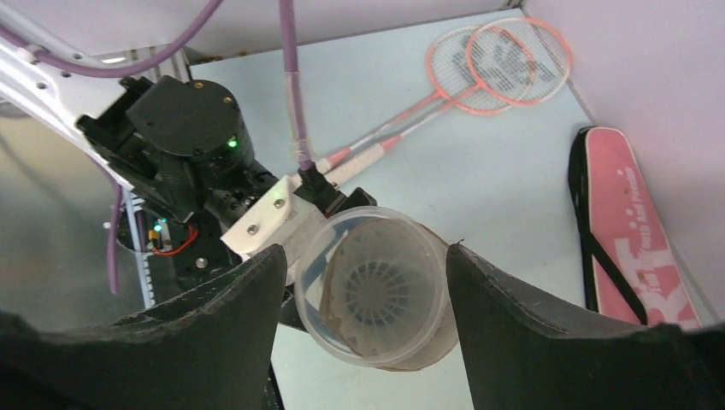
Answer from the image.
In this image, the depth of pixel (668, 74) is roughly 607 millimeters.
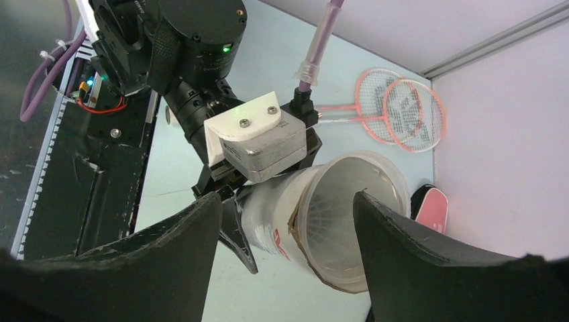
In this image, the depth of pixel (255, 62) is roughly 584 millimeters.
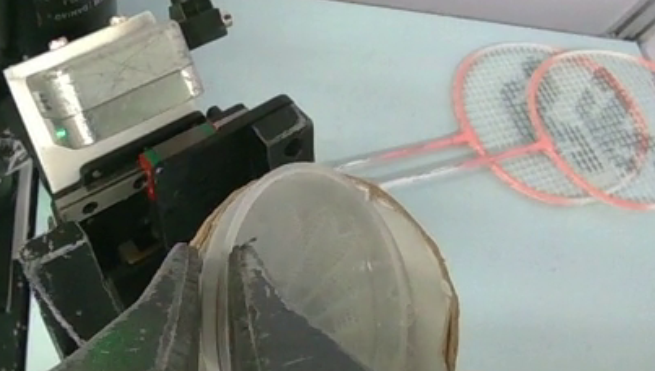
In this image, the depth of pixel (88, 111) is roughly 203 millimeters.
